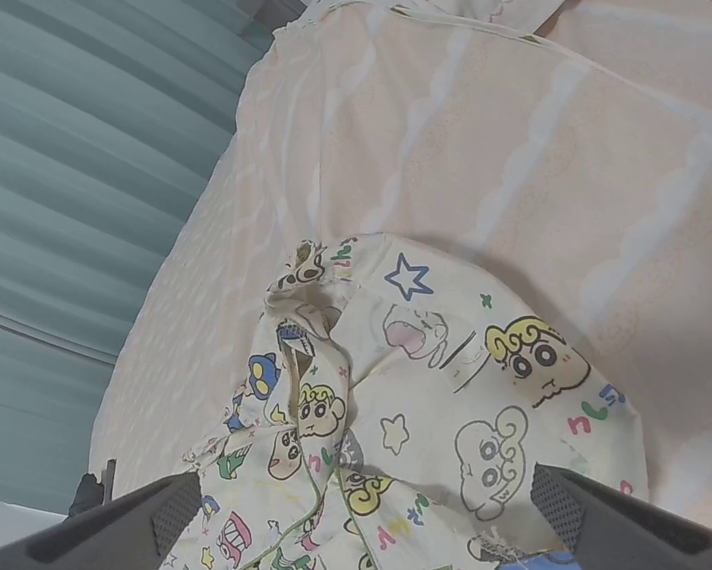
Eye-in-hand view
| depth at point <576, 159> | 15.5 cm |
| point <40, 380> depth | 140.3 cm |
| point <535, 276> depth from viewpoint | 16.4 cm |
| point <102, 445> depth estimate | 101.7 cm |
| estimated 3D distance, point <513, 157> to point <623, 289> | 9.3 cm |
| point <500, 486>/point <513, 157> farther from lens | point <513, 157> |
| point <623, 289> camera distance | 13.0 cm |
